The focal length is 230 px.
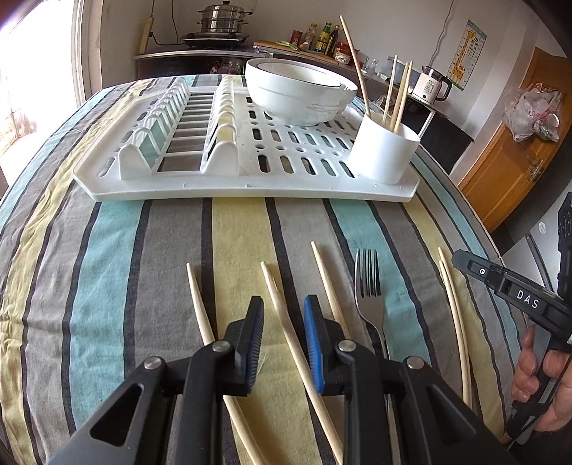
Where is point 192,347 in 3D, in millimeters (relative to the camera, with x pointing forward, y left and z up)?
(107, 51, -63)

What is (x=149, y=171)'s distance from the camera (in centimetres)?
16.2

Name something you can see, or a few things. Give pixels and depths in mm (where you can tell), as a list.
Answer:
- metal fork [369, 296]: 151 mm
- white drying rack [230, 185]: 175 mm
- wooden door [515, 152]
- white utensil cup [382, 150]: 205 mm

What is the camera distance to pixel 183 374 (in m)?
0.063

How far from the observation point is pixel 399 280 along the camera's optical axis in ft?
0.554

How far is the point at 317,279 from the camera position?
0.153 meters

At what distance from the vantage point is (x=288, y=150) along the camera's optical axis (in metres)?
0.238

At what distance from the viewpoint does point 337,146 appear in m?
0.272

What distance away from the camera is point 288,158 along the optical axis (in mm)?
229

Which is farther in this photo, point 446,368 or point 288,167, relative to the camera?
point 288,167

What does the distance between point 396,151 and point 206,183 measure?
0.181 meters

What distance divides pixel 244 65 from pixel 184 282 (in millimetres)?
1234

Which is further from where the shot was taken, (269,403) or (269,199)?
(269,199)

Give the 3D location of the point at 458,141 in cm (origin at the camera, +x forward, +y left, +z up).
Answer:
(138.4, -144.4, 78.5)

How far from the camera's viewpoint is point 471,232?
0.257m

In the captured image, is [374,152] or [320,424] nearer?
[320,424]

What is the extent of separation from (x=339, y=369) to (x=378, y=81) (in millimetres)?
1332

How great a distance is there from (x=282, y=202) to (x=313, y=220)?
0.097ft
